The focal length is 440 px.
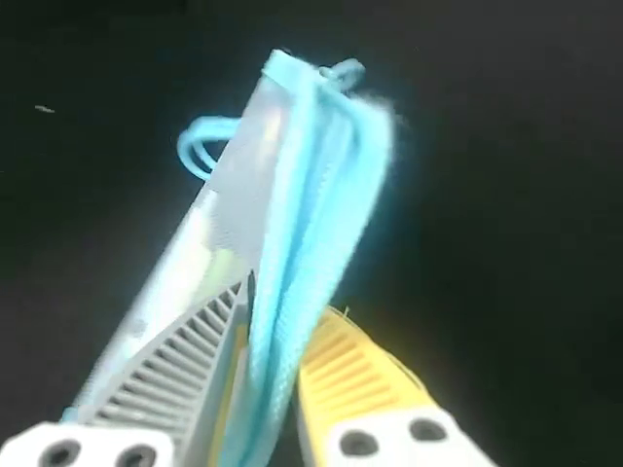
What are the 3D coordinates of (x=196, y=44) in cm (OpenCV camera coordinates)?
(-7.7, -13.5, 32.7)

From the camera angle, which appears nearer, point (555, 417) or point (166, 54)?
point (555, 417)

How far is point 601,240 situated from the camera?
0.861 ft

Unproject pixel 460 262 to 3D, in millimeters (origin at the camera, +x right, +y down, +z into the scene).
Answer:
(94, 20, 261)

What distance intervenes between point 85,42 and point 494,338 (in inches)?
13.60

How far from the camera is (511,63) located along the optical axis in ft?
1.009

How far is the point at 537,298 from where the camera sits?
0.828 ft

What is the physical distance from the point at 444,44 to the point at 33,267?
1.016ft

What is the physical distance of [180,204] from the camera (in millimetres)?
280

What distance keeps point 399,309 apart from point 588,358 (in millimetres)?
103

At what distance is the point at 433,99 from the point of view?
0.300 metres

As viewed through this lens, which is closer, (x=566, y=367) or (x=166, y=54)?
(x=566, y=367)

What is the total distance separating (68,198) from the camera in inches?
11.25

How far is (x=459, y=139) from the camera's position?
288mm

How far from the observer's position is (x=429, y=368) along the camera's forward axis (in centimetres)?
24.1

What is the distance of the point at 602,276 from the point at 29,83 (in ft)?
1.305

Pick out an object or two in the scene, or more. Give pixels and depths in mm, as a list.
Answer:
- thin light-blue loop strap (188, 151): 292 mm
